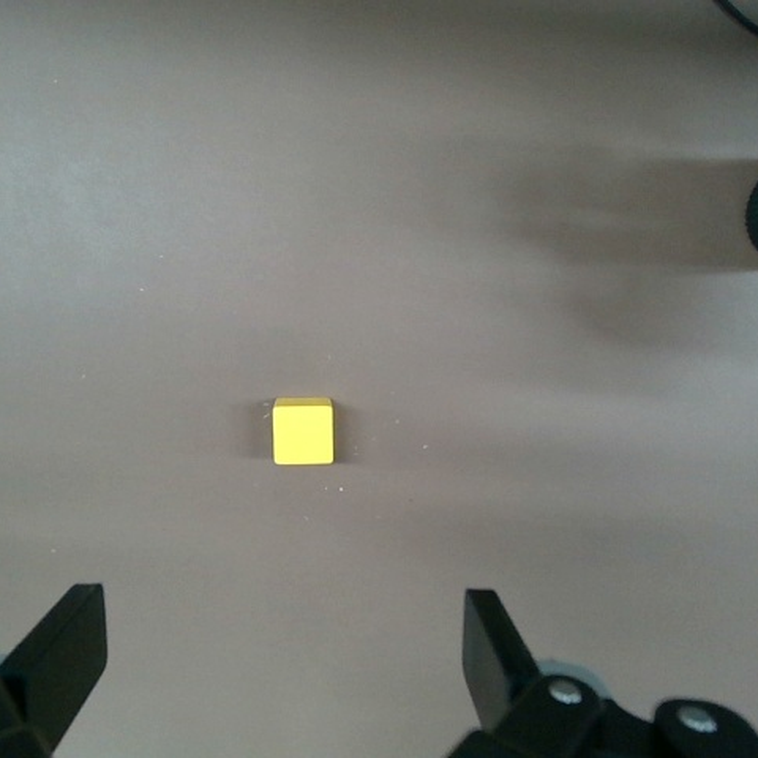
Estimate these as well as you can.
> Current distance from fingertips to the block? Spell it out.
fourteen inches
